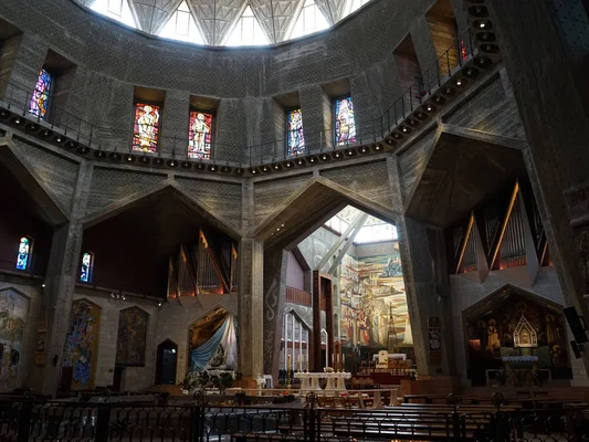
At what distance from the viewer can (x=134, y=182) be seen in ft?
62.6

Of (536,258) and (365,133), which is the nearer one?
(536,258)

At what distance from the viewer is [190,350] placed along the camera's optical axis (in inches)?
858

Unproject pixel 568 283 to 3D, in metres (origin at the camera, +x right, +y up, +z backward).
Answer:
(5.85, -1.33, -10.88)

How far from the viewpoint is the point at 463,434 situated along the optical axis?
238 inches

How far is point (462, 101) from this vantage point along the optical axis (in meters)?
14.1

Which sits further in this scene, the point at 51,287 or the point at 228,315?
the point at 228,315

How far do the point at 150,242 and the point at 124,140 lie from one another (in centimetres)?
493

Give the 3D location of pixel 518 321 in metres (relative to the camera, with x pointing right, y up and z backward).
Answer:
(7.36, -3.28, -16.76)

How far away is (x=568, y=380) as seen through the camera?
15.2 metres

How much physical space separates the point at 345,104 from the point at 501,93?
8290mm

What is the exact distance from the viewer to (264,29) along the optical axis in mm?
21369

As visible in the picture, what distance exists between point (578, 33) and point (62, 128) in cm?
1607

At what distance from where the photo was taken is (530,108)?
7021 mm

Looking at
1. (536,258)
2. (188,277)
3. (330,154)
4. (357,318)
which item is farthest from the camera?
(357,318)

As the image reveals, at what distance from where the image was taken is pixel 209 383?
14899 millimetres

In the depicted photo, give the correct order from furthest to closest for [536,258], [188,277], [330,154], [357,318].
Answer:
[357,318] → [188,277] → [330,154] → [536,258]

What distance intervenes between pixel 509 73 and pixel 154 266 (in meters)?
18.6

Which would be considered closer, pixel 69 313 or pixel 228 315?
pixel 69 313

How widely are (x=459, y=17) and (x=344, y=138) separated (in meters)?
6.71

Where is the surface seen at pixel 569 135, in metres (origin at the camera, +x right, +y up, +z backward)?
(3.51, 1.09, -6.49)

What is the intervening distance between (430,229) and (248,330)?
748 centimetres

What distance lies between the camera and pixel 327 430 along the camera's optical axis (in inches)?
308
